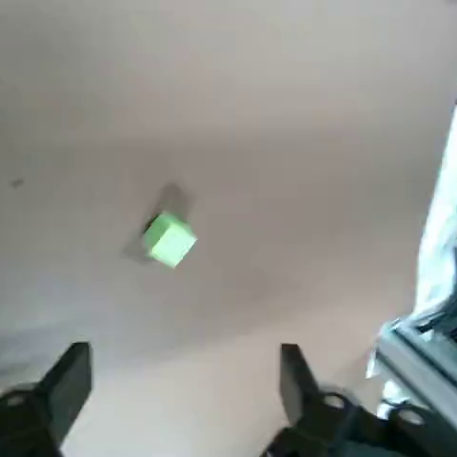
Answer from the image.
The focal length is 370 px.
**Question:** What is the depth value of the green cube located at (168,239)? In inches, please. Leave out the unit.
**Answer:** 8.1

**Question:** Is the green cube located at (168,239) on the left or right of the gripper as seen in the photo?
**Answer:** left

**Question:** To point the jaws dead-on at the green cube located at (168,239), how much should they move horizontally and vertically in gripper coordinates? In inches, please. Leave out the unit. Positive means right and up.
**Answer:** (-0.5, 1.6)

